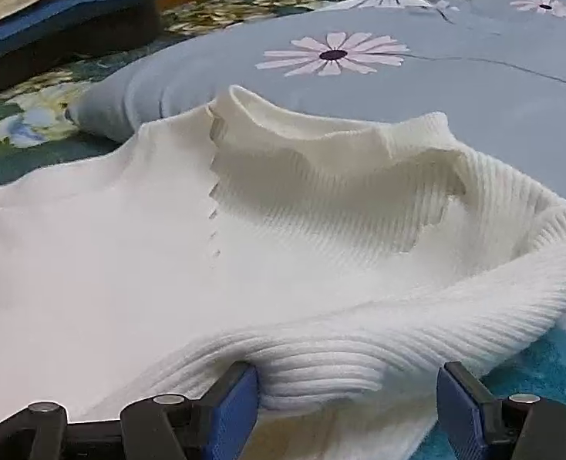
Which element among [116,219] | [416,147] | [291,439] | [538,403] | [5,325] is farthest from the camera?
[116,219]

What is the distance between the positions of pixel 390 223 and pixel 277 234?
0.067 m

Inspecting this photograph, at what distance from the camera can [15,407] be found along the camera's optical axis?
0.214m

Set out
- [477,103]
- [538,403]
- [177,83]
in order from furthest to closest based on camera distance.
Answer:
[177,83], [477,103], [538,403]

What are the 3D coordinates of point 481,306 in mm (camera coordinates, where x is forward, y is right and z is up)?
(168, 61, -24)

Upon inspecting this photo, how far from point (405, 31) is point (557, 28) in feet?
0.744

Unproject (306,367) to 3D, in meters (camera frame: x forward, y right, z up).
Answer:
(0.135, 0.005, -0.033)

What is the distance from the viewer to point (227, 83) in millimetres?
436

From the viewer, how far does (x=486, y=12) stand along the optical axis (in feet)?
2.639

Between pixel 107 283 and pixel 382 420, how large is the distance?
0.180 metres

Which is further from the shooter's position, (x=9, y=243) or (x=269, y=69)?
(x=269, y=69)

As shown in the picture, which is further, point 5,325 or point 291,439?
point 5,325

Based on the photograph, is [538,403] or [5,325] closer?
[538,403]

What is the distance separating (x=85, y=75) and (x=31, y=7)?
0.120 metres

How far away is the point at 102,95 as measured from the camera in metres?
0.477

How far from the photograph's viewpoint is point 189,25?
3.041ft

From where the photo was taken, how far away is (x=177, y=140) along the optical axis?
392 mm

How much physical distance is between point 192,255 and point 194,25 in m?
0.715

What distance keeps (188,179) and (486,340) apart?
0.260 metres

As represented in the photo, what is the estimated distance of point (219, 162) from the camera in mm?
378

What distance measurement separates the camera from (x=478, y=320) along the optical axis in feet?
0.535

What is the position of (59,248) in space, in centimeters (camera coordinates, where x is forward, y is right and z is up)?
(31.1, -12.8, -1.0)

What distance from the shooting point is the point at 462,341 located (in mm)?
157
